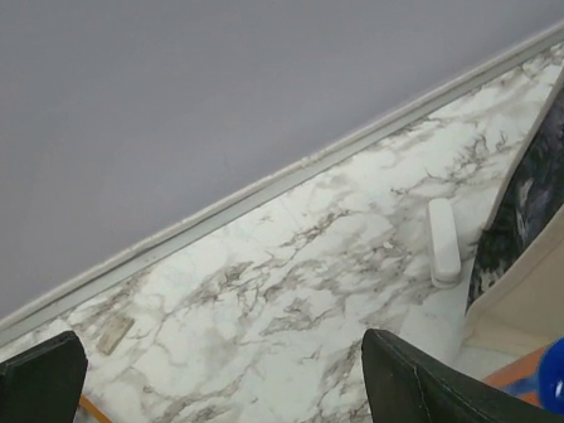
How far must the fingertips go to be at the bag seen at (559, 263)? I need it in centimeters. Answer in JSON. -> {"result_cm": 30.8}
